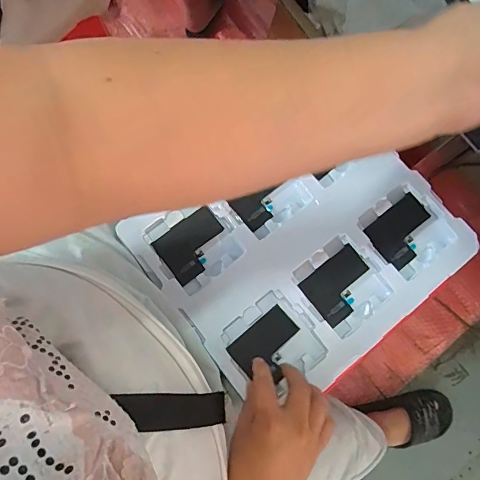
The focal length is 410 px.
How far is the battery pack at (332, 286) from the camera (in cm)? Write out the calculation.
Endpoints: (314, 307), (367, 264)
Physical span ≈ 7.6 cm
Apparent span = √((367 - 314)² + (307 - 264)²) = 68 px
Distance = focal length × physical span / apparent span = 410 × 7.6 / 68 = 45.8 cm
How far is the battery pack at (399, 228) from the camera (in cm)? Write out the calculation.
Endpoints: (378, 252), (427, 211)
Physical span ≈ 7.4 cm
Apparent span = √((427 - 378)² + (252 - 211)²) = 64 px
Distance = focal length × physical span / apparent span = 410 × 7.4 / 64 = 47.4 cm
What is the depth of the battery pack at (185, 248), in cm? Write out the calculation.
Endpoints: (166, 265), (220, 224)
Physical span ≈ 7.8 cm
Apparent span = √((220 - 166)² + (265 - 224)²) = 68 px
Distance = focal length × physical span / apparent span = 410 × 7.8 / 68 = 47.0 cm
